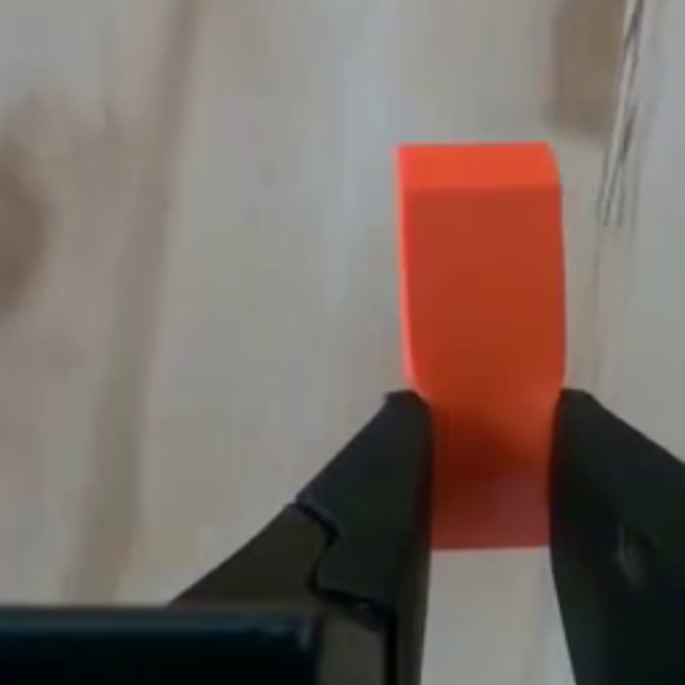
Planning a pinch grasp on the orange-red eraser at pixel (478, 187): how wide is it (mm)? 18
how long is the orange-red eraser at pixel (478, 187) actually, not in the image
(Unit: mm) 46
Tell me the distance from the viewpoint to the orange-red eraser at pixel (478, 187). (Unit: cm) 9.4
